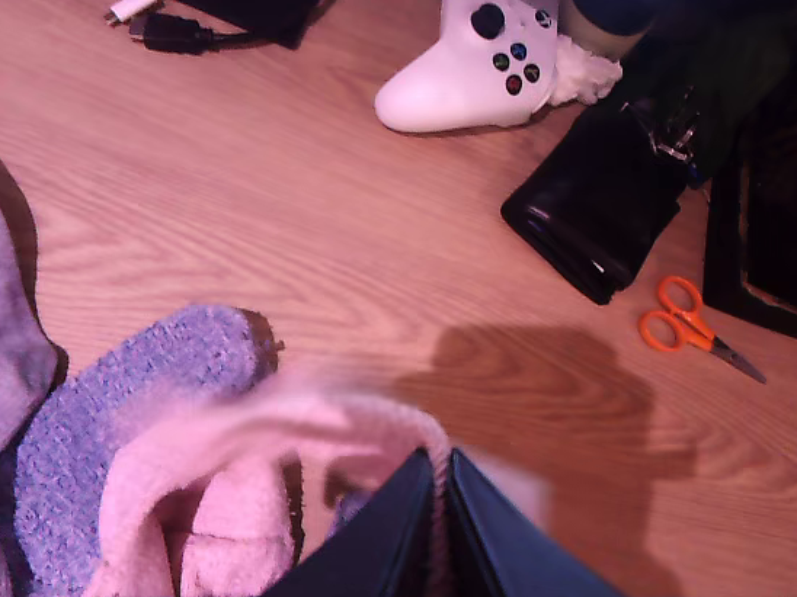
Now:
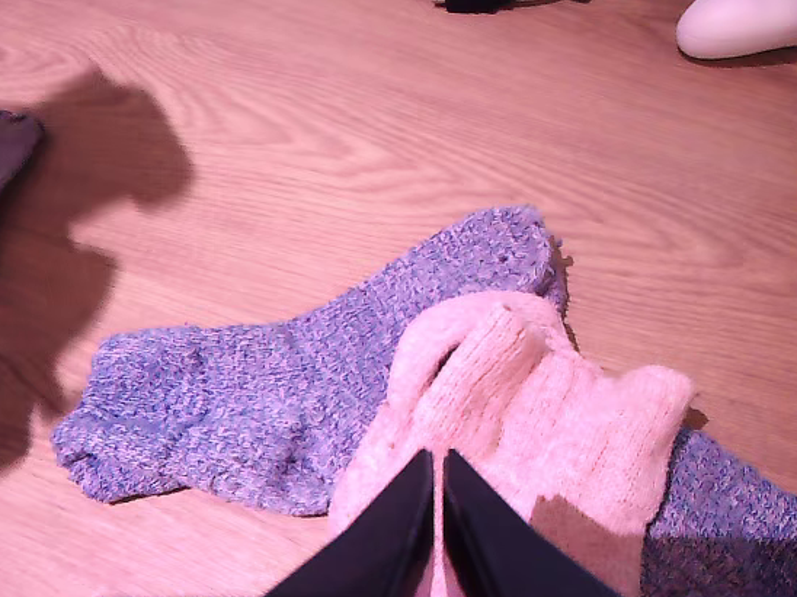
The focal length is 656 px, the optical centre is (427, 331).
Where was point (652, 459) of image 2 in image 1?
hidden
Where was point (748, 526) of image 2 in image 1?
hidden
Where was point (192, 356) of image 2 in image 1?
out of view
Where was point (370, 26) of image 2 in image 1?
[58, 62]
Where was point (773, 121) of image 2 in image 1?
[452, 196]
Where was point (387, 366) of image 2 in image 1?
[102, 468]
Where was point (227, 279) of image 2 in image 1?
out of view
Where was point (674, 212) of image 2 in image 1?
[365, 290]
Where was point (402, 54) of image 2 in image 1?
[97, 101]
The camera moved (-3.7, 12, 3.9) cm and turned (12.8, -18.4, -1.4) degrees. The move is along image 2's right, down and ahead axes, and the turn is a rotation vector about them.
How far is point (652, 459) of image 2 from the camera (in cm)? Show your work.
Match in image 1: hidden, so can't triangulate
Depth by eye ≈ 21.4 cm
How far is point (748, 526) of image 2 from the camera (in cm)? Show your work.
Match in image 1: hidden, so can't triangulate
Depth by eye ≈ 24.4 cm
